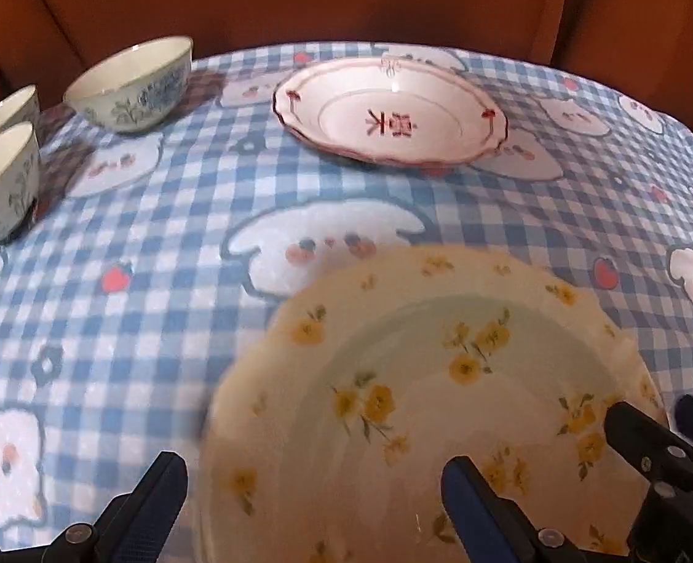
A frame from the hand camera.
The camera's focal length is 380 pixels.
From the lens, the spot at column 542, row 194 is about 26.1 cm away.
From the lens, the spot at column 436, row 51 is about 39.3 cm away.
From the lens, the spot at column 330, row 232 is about 22.7 cm away.
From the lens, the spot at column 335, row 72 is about 30.4 cm away.
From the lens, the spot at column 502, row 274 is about 16.3 cm away.
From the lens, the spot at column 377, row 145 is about 27.0 cm away.
